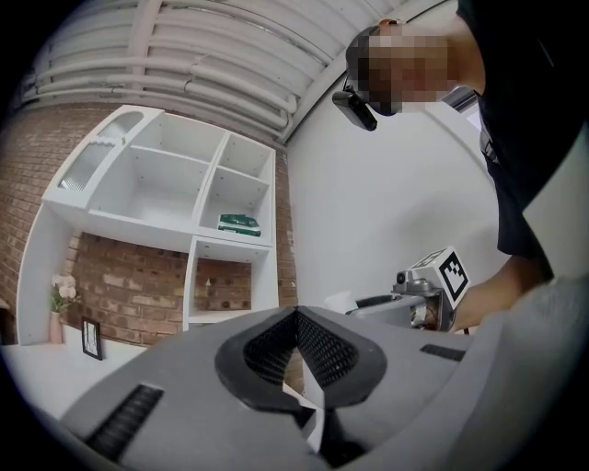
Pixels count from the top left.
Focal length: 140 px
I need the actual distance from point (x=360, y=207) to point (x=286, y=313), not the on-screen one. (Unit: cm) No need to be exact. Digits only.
65
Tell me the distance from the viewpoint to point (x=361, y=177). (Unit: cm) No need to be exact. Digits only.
64
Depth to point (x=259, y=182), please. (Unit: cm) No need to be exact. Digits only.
64
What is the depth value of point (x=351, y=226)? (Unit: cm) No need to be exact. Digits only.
65
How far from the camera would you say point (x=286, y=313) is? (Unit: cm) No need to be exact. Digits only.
10
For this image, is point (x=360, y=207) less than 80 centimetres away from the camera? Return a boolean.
true
